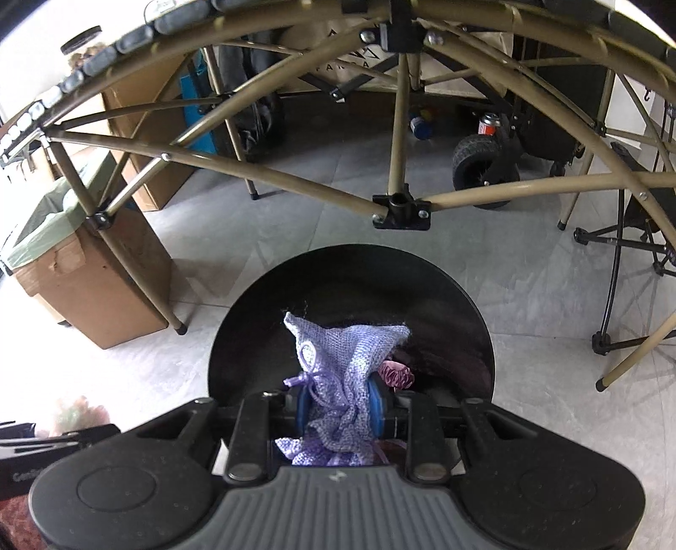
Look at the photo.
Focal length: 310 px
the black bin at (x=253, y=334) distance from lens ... 11 in
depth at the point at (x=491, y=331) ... 20 in
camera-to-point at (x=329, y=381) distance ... 5 in
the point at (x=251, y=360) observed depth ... 11 in
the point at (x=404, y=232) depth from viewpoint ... 27 in
